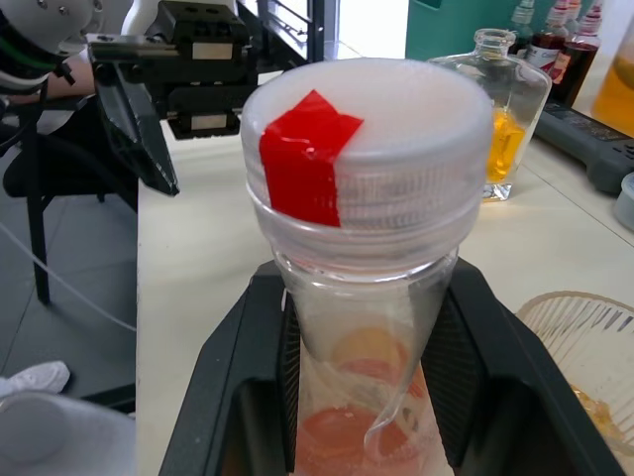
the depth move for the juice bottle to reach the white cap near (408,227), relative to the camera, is closer
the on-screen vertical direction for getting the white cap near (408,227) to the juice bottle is up
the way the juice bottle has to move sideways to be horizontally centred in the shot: left.
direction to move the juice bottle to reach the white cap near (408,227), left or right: left
